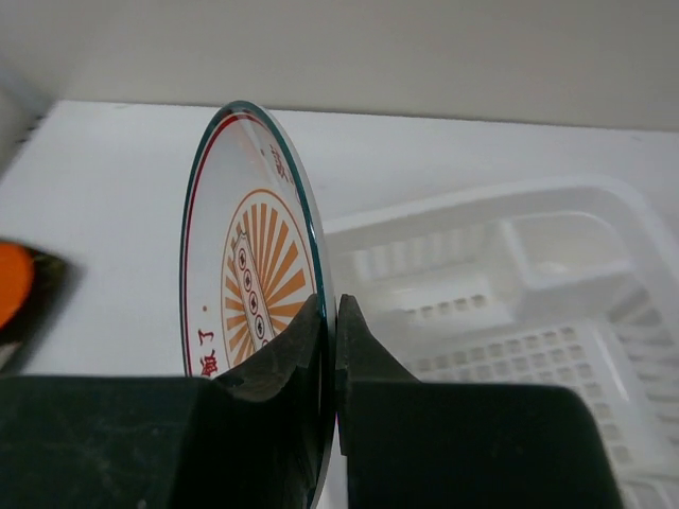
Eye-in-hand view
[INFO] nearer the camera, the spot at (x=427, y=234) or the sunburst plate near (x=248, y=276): sunburst plate near (x=248, y=276)
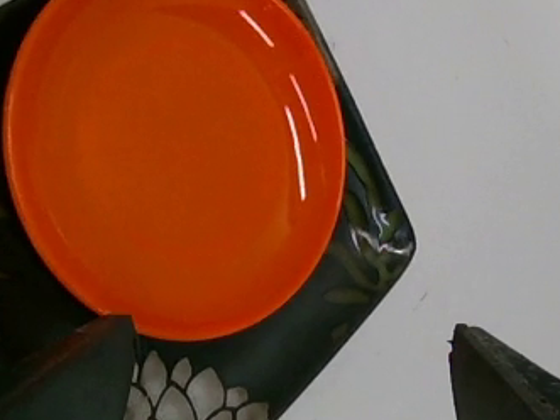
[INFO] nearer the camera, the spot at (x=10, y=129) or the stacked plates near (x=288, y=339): spot at (x=10, y=129)
